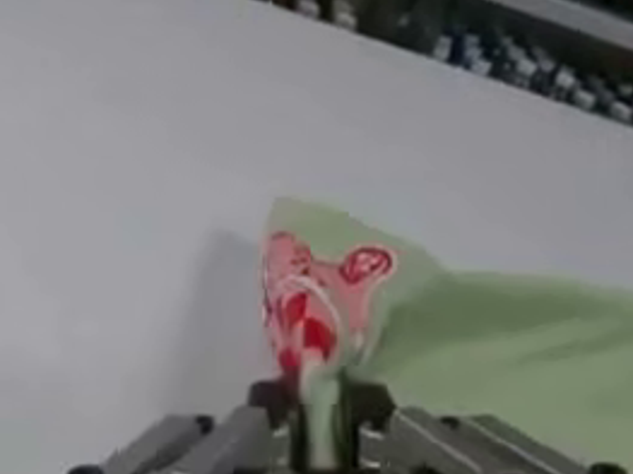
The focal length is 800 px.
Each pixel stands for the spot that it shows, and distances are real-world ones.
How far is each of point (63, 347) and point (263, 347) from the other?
6.4 centimetres

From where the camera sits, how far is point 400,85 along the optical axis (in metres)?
0.512

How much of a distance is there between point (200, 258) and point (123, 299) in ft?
0.129

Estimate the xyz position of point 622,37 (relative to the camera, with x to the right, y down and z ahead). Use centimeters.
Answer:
(54.2, -35.6, 143.0)

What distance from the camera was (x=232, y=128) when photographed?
1.215ft

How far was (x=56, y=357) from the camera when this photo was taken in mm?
217

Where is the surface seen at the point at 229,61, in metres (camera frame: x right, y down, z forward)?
(-0.049, -0.097, 0.436)

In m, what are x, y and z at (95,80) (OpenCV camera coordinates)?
(-0.102, -0.072, 0.358)

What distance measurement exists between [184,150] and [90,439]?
16.2 cm

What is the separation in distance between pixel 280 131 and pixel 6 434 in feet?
0.747

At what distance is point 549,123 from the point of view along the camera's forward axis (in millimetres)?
558

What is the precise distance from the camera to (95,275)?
0.250m

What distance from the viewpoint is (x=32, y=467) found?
18.6 centimetres

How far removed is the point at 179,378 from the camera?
0.749 ft

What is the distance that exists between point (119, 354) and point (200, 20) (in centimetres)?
29.6

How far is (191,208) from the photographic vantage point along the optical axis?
0.301m

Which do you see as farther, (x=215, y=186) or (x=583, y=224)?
(x=583, y=224)

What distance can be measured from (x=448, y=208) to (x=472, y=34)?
1.295 m

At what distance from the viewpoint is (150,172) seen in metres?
0.312
